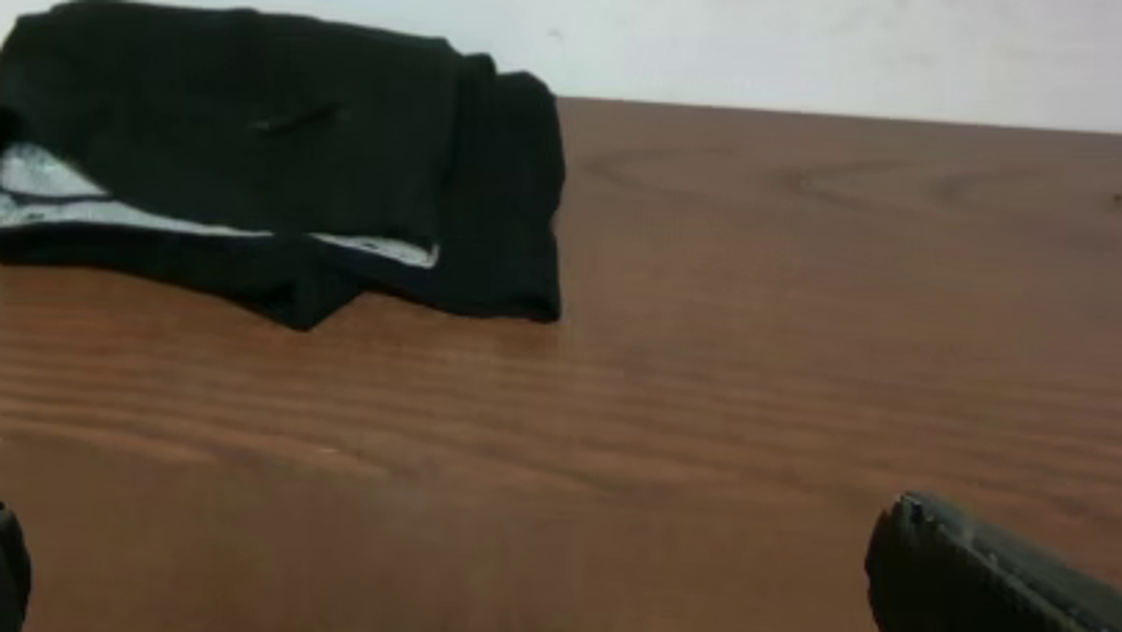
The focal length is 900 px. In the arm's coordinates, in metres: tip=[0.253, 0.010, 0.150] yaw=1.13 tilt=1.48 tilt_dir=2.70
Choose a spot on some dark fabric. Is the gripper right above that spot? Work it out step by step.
Dark fabric: at (259, 123)
Spot straight below the gripper: below the image
Gap right in the image ≈ -0.097 m
Gap up in the image ≈ 0.373 m
Image right, in the arm's axes = (cos(yaw), sin(yaw)) = (cos(1.13), sin(1.13)) = (0.427, 0.904)
Image up, in the arm's axes = (-sin(yaw), cos(yaw)) = (-0.904, 0.427)
Move = gap right × image right + gap up × image up = -0.097 × (0.427, 0.904) + 0.373 × (-0.904, 0.427) = (-0.379, 0.072) m
Target = tip + move = (0.253, 0.010) + (-0.379, 0.072) = (-0.126, 0.082) m
Length of the move = √((-0.379)² + 0.072²) = 0.386 m
Lined up (within 0.02 m)? 0.386 ≥ 0.02, so no
